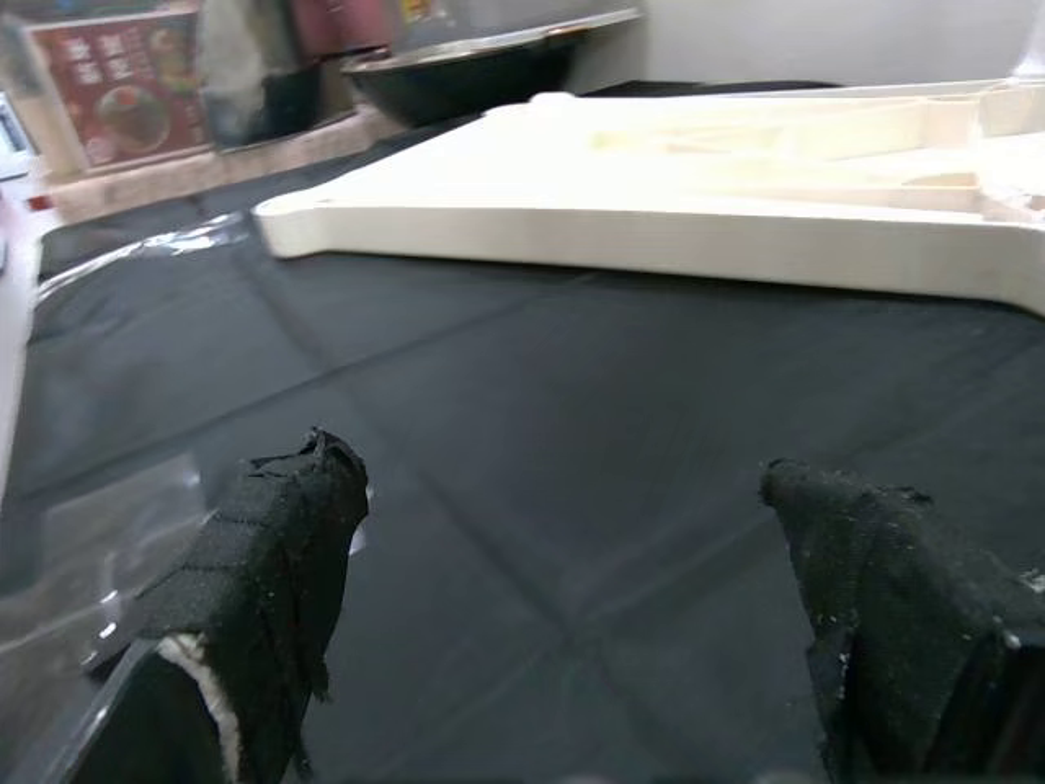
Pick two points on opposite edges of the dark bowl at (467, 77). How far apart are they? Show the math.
Physical size ≈ 27.6 cm
Edge pixels: (367, 98), (573, 55)
Size in the image = √((573 − 367)² + (98 − 55)²) = 210 px
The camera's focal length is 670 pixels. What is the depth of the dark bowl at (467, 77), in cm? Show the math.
Depth = focal length × physical size ÷ size in the image = 670 × 27.6 ÷ 210 = 88.1 cm
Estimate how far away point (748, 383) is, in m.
0.260
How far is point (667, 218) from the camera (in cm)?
34.2
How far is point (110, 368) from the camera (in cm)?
35.8
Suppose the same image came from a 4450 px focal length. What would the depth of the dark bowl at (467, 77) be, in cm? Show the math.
Depth = focal length × physical size ÷ size in the image = 4450 × 27.6 ÷ 210 = 584.9 cm
